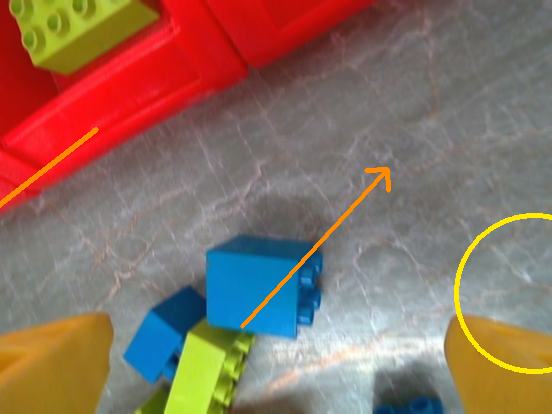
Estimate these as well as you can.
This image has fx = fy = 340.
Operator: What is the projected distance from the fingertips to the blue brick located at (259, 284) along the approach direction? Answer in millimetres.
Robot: 35 millimeters
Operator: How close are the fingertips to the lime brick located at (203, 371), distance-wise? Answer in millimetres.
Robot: 70 millimeters
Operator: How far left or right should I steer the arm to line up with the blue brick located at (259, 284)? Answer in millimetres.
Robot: left by 8 millimeters
